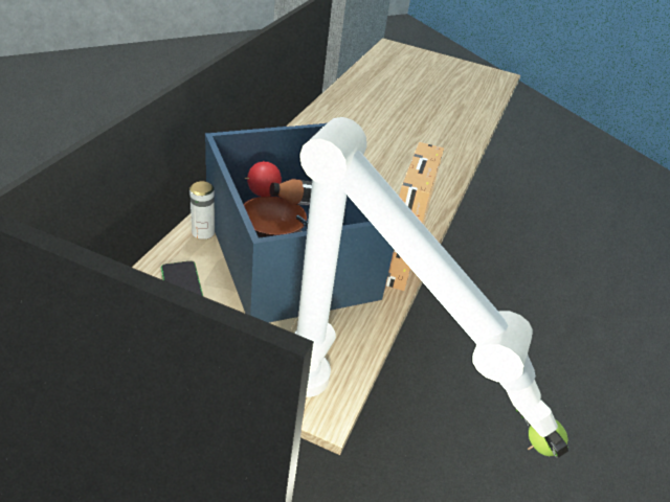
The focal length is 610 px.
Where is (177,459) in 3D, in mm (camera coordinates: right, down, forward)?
(-183, 242, 709)

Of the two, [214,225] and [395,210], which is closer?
[395,210]

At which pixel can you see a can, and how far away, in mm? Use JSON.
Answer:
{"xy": [202, 210], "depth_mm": 1380}

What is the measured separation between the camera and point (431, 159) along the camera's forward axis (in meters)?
1.318

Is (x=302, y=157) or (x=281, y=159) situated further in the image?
(x=281, y=159)

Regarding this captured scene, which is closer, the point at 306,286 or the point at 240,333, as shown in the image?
the point at 240,333

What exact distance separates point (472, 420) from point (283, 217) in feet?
3.674

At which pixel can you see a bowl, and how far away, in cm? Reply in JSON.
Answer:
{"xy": [274, 215], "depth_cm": 142.1}

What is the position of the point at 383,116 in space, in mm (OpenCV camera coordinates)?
(161, -445, 2026)

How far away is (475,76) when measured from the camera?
2.366 metres

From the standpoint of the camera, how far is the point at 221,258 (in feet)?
4.580

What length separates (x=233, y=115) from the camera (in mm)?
2094

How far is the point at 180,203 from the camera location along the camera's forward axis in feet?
6.421

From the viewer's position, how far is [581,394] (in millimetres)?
2248

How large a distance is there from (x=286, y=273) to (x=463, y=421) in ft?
3.877

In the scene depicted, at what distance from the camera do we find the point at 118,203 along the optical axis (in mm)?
1645

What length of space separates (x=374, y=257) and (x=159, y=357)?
708 mm

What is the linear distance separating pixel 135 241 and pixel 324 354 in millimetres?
925

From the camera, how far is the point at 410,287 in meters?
1.401
